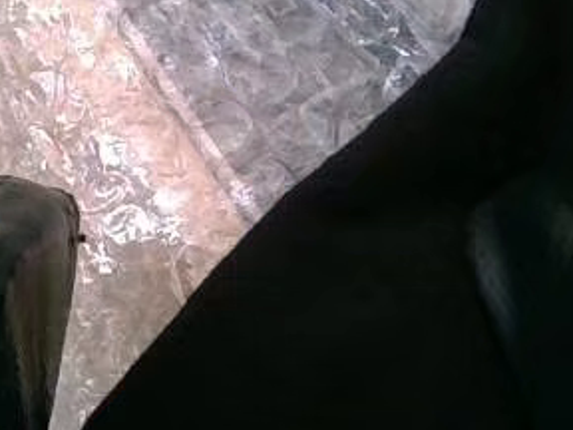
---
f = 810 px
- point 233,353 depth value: 4 inches.
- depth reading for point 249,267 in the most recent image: 4 inches.
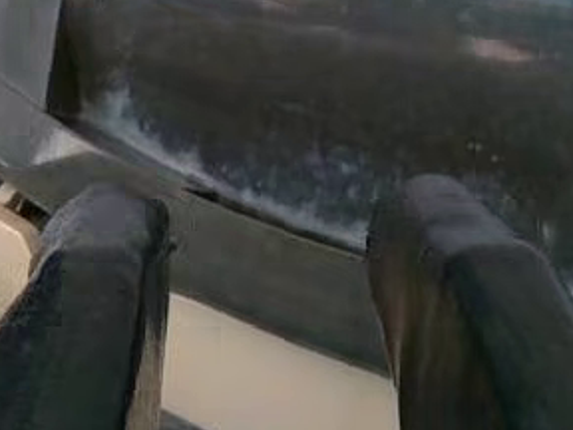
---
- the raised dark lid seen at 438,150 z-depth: 12 inches.
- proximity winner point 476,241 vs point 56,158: Point 476,241.
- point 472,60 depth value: 12 inches.
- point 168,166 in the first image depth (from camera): 4 inches.
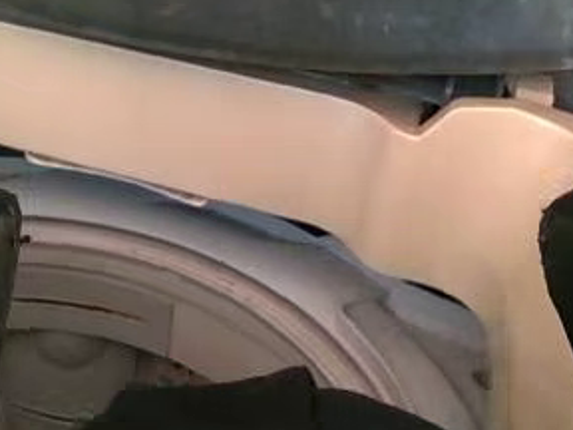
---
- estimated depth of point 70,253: 17 inches.
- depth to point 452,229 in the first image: 4 inches.
